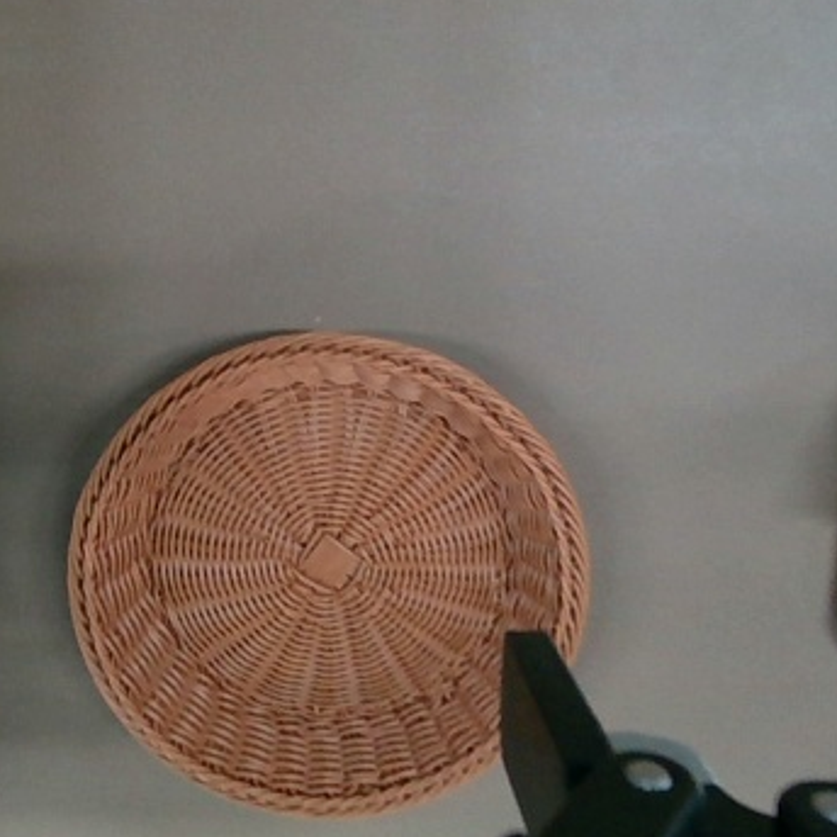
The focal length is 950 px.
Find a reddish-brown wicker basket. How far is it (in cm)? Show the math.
Location: (324, 521)
Opposite edges: (173, 766), (475, 378)
Apparent span = sqrt((475 - 173)**2 + (766 - 378)**2) = 492 px
Actual span ~ 29.0 cm
Depth = focal length * actual span / apparent span = 950 * 29.0 / 492 = 56.0 cm
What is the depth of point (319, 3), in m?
0.524
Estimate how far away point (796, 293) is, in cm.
55.5
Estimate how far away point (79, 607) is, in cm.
53.1
